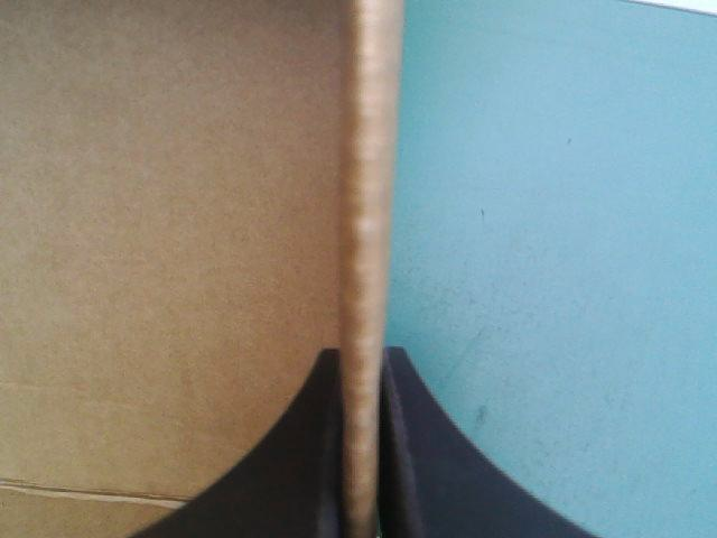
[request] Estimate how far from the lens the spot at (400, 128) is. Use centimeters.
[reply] Somewhere near 45.6 centimeters.
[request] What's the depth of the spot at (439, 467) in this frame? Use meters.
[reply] It's about 0.075 meters away.
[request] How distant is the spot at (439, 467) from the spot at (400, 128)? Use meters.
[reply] About 0.401 meters, straight-line.
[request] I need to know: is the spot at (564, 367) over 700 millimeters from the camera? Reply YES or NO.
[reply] NO
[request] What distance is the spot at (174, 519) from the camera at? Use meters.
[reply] The spot at (174, 519) sits about 0.061 meters away.
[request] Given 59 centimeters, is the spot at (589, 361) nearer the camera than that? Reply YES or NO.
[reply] YES
